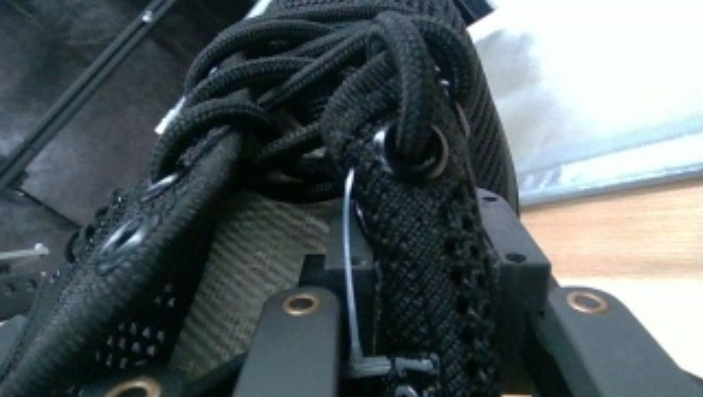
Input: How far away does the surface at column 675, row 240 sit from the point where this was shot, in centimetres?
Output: The depth is 21.3 cm.
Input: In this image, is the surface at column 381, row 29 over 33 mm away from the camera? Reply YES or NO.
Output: YES
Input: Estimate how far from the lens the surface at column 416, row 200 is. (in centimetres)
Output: I'd estimate 7.5 cm.
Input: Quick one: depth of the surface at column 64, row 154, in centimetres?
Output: That's 119.8 cm.
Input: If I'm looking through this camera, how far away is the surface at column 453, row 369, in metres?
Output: 0.069 m, roughly.
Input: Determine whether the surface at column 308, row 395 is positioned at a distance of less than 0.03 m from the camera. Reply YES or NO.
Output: NO
